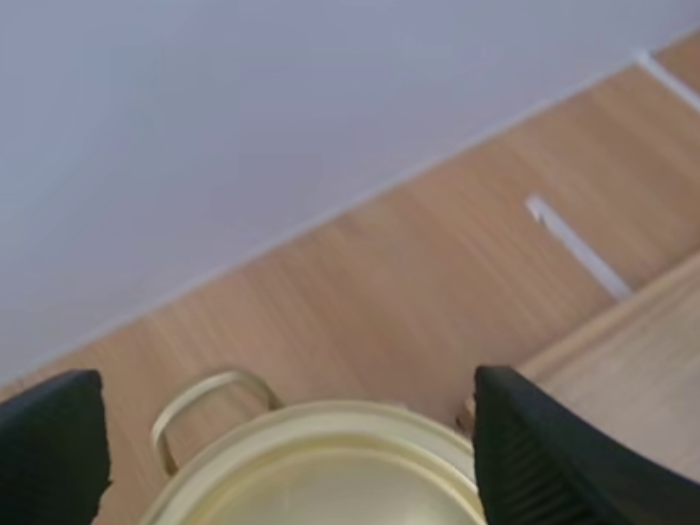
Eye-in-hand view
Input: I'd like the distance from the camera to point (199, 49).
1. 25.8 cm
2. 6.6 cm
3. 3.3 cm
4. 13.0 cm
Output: 1
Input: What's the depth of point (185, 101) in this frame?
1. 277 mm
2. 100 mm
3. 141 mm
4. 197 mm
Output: 1
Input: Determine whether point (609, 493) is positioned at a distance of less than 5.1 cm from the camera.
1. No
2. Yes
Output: 1
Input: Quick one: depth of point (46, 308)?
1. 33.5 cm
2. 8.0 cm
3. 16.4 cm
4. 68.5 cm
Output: 1
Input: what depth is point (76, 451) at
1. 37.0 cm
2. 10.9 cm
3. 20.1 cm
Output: 2
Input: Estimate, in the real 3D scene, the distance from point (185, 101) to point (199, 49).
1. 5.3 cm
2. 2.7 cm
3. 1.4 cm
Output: 2
